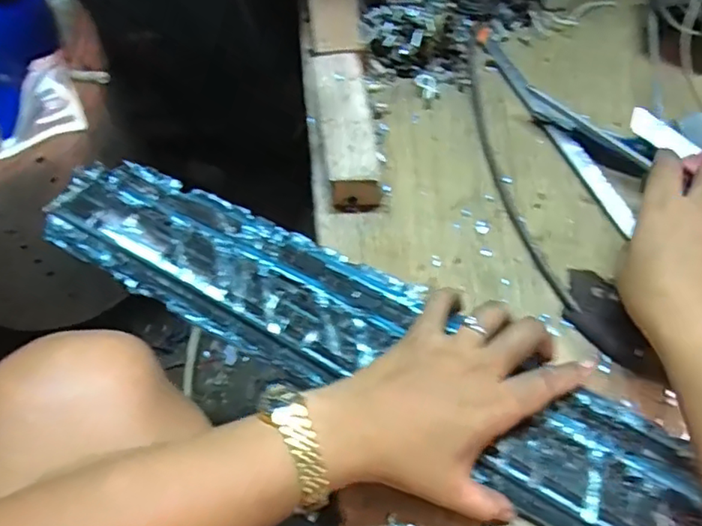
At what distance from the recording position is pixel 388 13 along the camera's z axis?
1.651 feet

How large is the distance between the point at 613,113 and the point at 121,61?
0.537 meters

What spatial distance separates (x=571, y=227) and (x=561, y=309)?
0.069 meters

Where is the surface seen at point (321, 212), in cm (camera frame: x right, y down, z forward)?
(-2.2, -3.9, 45.9)

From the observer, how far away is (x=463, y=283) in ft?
1.425

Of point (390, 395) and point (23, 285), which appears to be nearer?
point (390, 395)

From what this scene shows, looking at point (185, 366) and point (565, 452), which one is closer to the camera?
point (565, 452)

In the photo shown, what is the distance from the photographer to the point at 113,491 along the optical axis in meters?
0.272

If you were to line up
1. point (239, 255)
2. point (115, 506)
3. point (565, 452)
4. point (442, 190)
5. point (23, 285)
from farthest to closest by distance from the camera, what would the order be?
point (23, 285), point (442, 190), point (239, 255), point (565, 452), point (115, 506)

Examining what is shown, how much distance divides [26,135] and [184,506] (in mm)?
308

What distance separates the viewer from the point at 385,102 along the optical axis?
510 mm

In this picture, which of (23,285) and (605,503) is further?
(23,285)

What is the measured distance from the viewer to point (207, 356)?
762 millimetres

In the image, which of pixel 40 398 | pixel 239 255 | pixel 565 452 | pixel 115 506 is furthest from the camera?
pixel 239 255

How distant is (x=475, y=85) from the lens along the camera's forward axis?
51.1 cm

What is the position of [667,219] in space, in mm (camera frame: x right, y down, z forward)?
(186, -26, 343)

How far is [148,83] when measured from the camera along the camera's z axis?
29.50 inches

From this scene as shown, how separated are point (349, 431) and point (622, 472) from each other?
0.563 feet

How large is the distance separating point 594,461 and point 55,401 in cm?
30.6

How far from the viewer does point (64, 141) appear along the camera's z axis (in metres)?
0.511

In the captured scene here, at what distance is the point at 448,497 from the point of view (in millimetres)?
329

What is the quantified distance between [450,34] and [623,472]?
36.9 cm

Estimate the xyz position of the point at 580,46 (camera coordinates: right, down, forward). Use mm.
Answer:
(207, -195, 530)
